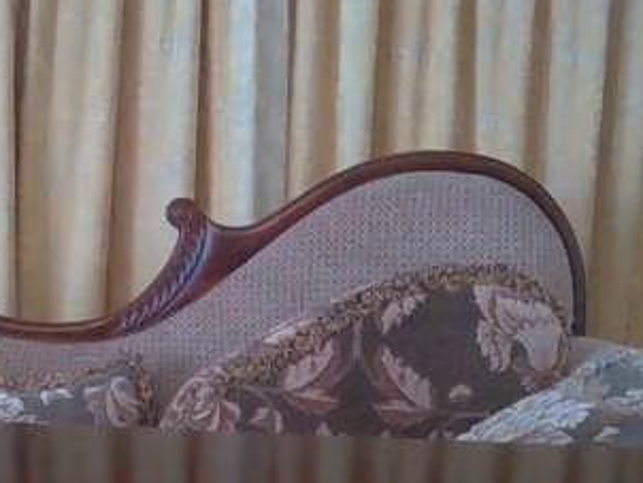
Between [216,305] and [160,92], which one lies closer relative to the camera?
[216,305]

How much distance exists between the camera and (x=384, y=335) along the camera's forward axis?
1.46 m

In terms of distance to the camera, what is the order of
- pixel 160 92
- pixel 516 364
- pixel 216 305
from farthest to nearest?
pixel 160 92, pixel 216 305, pixel 516 364

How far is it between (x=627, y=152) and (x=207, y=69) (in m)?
1.12

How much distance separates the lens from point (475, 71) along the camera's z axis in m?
2.33

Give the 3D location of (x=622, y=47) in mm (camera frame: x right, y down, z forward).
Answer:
(757, -487, 2356)

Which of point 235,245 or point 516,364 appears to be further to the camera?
point 235,245

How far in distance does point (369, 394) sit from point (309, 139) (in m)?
1.00

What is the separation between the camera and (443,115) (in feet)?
7.63

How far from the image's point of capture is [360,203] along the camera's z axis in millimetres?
1718

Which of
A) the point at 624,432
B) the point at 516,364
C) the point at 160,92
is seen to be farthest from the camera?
the point at 160,92

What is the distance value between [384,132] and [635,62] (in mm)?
660

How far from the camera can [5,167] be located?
6.991 feet

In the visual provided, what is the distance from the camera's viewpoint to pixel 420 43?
231.6cm

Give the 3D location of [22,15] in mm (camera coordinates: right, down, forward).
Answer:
(-780, -591, 2152)

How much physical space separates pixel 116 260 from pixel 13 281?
0.28 m

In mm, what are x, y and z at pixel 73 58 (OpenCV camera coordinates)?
(-658, -486, 2198)

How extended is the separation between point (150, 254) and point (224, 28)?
612 mm

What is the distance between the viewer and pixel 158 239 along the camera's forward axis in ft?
7.18

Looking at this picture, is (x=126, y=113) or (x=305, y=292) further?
(x=126, y=113)

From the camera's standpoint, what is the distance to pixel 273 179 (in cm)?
223.3

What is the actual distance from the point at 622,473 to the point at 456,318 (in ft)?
3.26

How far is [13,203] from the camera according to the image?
214.4 cm
